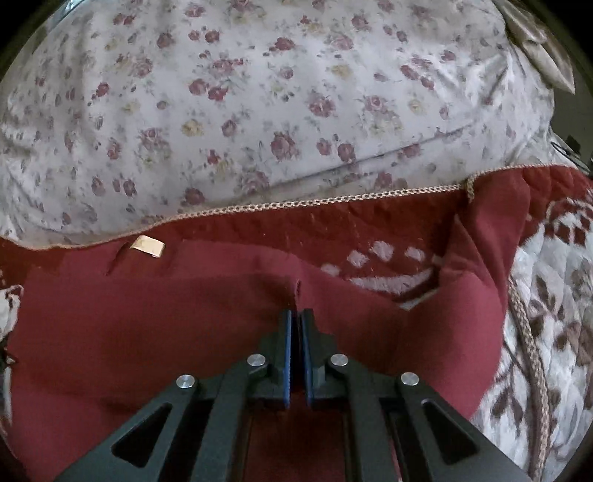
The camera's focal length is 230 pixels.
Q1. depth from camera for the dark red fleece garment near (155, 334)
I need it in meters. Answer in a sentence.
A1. The distance between the lens and the dark red fleece garment near (155, 334) is 0.124 m.

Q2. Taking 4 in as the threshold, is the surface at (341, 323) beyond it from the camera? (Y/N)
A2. Y.

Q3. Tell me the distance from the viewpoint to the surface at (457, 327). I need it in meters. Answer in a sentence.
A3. Relative to the camera, the surface at (457, 327) sits at a depth of 0.085 m.

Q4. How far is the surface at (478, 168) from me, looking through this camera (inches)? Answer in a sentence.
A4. In camera coordinates, the surface at (478, 168) has a depth of 8.7 in.

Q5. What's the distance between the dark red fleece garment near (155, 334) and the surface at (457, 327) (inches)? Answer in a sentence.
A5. The Euclidean distance from the dark red fleece garment near (155, 334) to the surface at (457, 327) measures 6.9 in.

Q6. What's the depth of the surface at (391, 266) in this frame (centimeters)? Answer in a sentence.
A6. Measured from the camera, the surface at (391, 266) is 18.1 cm away.

